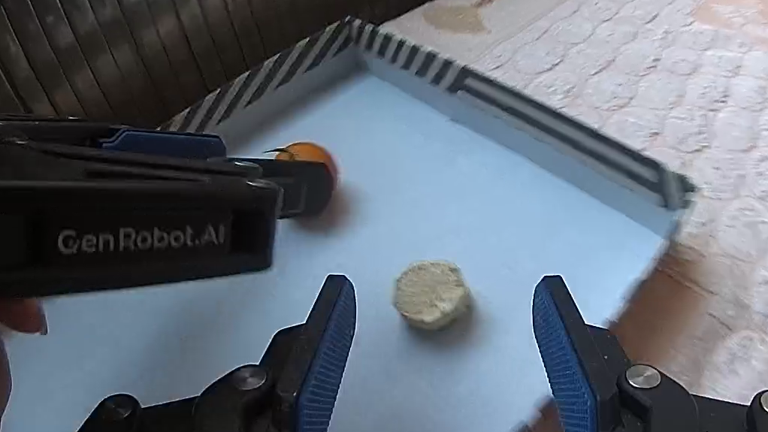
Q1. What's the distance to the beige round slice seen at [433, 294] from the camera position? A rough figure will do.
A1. The camera is 16 centimetres from the beige round slice seen at [433, 294].

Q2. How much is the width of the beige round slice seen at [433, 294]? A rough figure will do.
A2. 3 centimetres, roughly.

